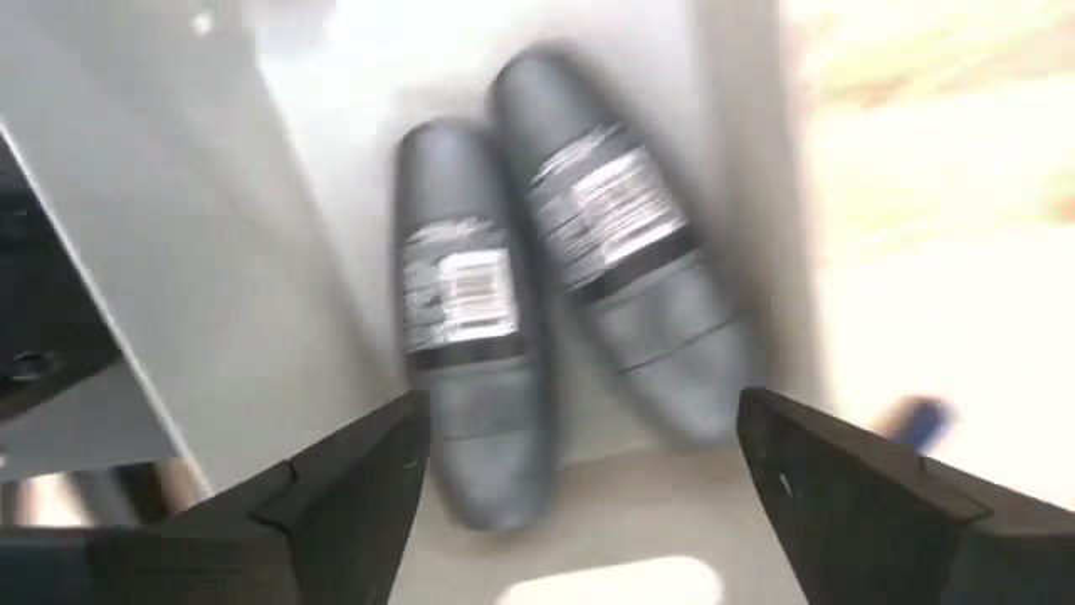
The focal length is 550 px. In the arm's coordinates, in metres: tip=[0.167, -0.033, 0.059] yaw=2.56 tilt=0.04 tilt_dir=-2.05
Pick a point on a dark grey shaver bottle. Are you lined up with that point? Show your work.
Dark grey shaver bottle: at (662, 321)
Going straight down, the gripper lands at: (578, 327)
Error right in the image ≈ 0.022 m
Error up in the image ≈ 0.004 m
Image right, in the arm's axes = (cos(yaw), sin(yaw)) = (cos(2.56), sin(2.56)) = (-0.836, 0.549)
Image up, in the arm's axes = (-sin(yaw), cos(yaw)) = (-0.549, -0.836)
Move = error right × image right + error up × image up = 0.022 × (-0.836, 0.549) + 0.004 × (-0.549, -0.836) = (-0.021, 0.009) m
Target = tip + move = (0.167, -0.033) + (-0.021, 0.009) = (0.146, -0.024) m
Distance to move = √((-0.021)² + 0.009²) = 0.023 m
Lined up (within 0.02 m)? 0.023 ≥ 0.02, so no
